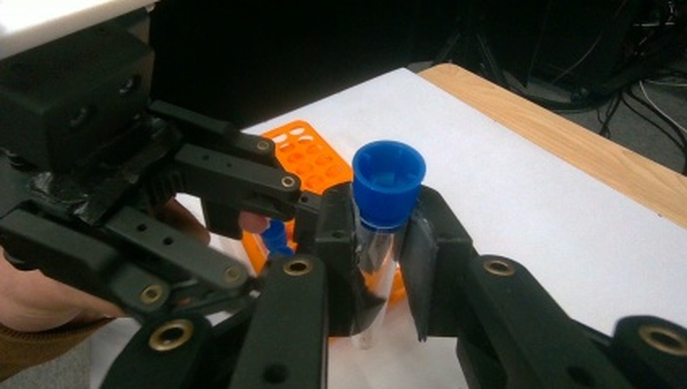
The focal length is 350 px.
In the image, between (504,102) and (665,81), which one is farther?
(665,81)

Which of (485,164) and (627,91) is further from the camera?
(627,91)

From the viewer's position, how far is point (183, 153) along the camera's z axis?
0.455 ft

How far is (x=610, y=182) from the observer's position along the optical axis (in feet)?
1.268

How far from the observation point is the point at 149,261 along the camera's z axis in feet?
0.369

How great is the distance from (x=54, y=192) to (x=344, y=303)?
0.100m

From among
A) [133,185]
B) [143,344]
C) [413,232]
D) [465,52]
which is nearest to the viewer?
[143,344]

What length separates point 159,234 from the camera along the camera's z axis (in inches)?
4.43

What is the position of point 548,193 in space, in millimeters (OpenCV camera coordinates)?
(211, 0, 360)

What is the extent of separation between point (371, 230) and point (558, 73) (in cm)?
161.4

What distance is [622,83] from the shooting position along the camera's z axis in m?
1.427

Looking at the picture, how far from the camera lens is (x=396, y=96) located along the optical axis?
52.5 cm

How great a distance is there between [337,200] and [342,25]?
1138mm

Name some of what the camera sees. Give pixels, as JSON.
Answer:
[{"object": "blue cap", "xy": [389, 183]}]

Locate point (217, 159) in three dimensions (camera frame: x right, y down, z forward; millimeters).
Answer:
(-51, -14, 144)

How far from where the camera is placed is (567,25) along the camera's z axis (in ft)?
4.118

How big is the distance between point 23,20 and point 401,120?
0.424 m

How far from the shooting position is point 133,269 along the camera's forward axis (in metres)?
0.106
